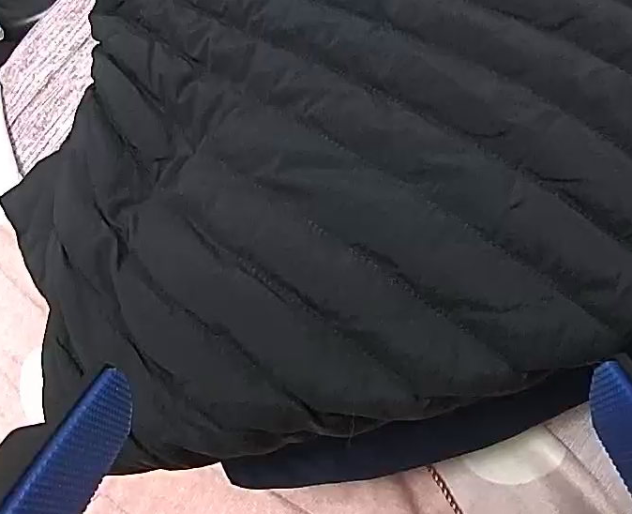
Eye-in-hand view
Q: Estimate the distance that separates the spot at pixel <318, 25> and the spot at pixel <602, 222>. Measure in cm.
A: around 12.5 cm
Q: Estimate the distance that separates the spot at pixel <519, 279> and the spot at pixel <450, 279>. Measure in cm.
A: around 2.2 cm
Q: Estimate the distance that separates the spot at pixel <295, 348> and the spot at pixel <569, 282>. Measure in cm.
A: around 8.9 cm
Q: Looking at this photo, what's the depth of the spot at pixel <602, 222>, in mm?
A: around 166 mm
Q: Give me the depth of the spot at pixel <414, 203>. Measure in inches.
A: around 6.9 in
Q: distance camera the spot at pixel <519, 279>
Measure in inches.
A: around 6.7 in
